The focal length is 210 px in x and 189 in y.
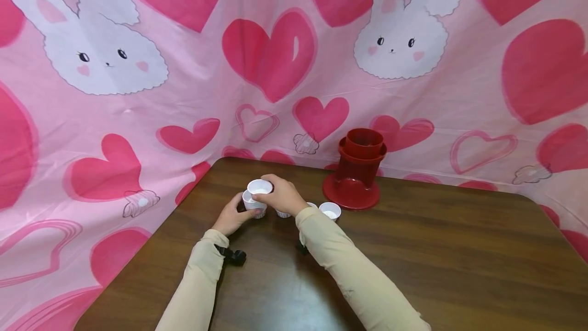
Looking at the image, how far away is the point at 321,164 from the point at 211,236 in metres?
0.411

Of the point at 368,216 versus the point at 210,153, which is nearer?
the point at 368,216

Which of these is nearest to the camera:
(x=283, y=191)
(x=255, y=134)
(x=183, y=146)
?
(x=283, y=191)

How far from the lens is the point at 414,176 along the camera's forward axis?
66.8 centimetres

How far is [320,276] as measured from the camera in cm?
45.1

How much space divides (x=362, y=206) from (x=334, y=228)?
10.45 inches

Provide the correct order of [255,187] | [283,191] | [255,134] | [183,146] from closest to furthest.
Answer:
[283,191]
[255,187]
[183,146]
[255,134]

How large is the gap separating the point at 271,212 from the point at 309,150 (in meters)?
0.240

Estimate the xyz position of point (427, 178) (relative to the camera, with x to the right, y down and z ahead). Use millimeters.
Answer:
(411, 49, 659)

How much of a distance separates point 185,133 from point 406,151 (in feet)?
1.990

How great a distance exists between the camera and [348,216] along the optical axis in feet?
1.921

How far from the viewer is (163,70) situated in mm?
422

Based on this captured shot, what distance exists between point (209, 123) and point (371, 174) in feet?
1.549

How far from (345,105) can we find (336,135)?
0.315 feet

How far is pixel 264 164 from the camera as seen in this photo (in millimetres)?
788

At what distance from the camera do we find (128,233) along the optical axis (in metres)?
0.499

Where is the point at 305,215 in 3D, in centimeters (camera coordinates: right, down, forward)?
(2.1, 10.7, 40.6)

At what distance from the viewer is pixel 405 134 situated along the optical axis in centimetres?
56.0

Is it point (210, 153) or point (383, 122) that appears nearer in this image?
point (383, 122)

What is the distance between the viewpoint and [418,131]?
550 millimetres

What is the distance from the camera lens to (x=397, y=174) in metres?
0.678

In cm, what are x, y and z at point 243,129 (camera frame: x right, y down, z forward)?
(-16.3, -12.4, 68.3)

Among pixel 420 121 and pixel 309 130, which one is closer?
pixel 420 121
